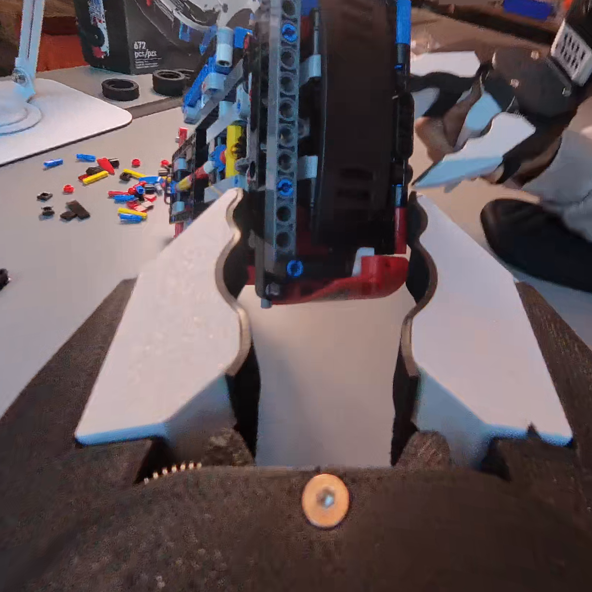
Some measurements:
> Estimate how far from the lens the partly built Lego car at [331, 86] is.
4.1 inches.
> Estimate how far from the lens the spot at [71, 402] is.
2.9 inches.
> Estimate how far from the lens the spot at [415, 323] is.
3.2 inches.
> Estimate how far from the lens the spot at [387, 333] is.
11.4 inches.
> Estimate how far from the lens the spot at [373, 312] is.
11.9 inches.
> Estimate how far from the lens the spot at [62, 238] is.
12.1 inches.
